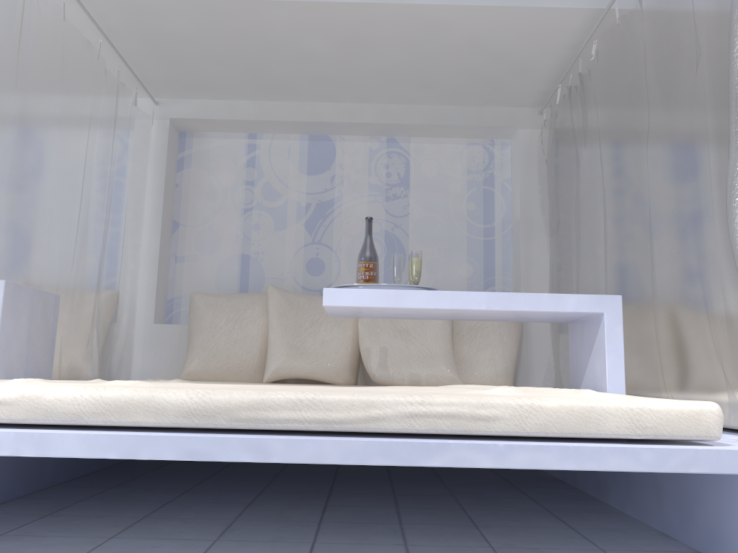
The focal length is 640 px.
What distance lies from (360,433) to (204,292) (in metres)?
2.15

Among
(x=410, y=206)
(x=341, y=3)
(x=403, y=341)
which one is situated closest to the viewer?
(x=341, y=3)

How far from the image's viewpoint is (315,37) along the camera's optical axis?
9.76 feet

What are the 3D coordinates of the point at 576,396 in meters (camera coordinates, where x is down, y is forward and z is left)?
(0.31, 1.66, -0.54)

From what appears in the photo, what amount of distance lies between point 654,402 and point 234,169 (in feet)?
9.59

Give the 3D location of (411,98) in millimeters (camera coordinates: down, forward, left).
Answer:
(-1003, 3595, -237)

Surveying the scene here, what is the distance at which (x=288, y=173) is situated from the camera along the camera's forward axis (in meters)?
3.82

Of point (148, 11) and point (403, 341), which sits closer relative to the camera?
point (148, 11)

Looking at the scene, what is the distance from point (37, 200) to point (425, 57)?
6.13 feet

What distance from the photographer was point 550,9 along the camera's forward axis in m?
2.71

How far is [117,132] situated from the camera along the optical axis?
312 centimetres

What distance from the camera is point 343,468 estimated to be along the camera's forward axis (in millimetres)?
3118

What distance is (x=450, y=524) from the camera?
1.95m

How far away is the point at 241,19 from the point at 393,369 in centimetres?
177

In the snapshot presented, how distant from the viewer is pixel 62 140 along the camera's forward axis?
102 inches

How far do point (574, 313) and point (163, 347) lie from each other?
86.4 inches

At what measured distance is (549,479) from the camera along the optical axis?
2911 millimetres

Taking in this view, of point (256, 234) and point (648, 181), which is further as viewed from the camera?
point (256, 234)

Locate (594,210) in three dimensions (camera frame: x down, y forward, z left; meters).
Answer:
(-0.29, 2.80, -0.99)

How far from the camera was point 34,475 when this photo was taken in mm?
2316

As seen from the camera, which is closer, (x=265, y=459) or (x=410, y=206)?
(x=265, y=459)

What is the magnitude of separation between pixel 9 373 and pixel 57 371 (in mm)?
412

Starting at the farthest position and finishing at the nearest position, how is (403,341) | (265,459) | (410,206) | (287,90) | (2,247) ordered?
(410,206) → (287,90) → (403,341) → (2,247) → (265,459)
